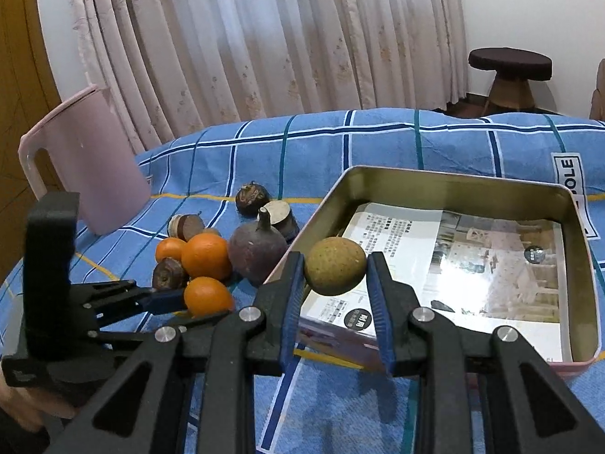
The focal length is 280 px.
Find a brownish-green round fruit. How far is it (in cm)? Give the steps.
Location: (335, 265)
Opposite edges: (304, 266), (366, 266)
Span in the image = 366 - 304 = 62 px
Real span ≈ 2.6 cm
Distance from the camera = focal length × real span / span in the image = 280 × 2.6 / 62 = 11.7 cm
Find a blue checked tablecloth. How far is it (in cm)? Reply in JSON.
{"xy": [376, 137], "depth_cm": 29.0}
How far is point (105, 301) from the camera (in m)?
0.144
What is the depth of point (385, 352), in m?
0.072
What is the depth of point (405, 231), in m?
0.239
